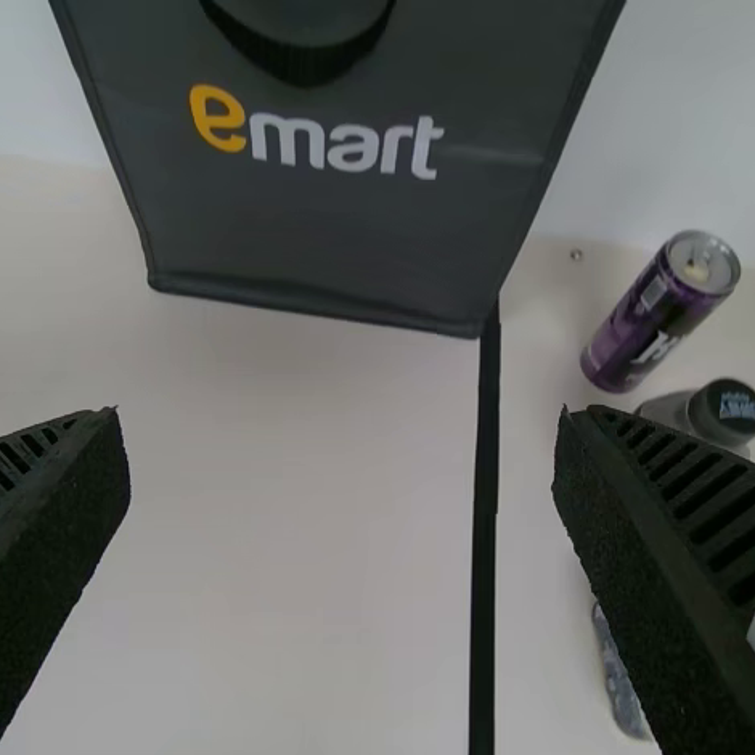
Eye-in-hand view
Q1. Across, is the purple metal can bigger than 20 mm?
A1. yes

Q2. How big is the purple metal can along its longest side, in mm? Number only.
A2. 155

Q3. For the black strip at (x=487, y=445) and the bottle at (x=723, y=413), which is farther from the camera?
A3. black strip

